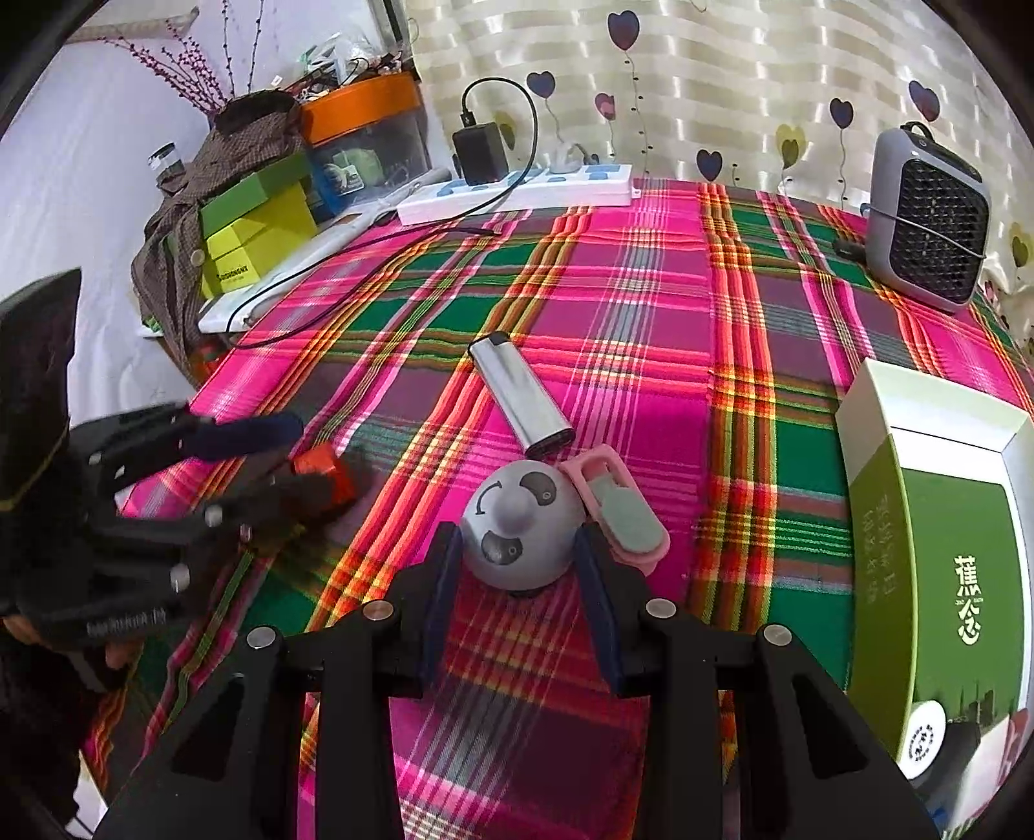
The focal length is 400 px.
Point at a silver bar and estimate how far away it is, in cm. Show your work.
Pixel: (521, 398)
Endpoints: (498, 406), (540, 382)
Apparent span = sqrt((540 - 498)^2 + (406 - 382)^2) = 48 px
Physical span ≈ 2.2 cm
Distance from the camera = focal length * physical span / apparent span = 400 * 2.2 / 48 = 18.3 cm
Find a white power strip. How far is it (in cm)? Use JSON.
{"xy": [523, 193], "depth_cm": 33.7}
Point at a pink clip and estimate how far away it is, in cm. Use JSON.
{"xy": [618, 511], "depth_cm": 11.9}
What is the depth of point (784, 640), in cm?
6.1
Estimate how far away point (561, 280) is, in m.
0.245
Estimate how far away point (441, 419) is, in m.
0.186
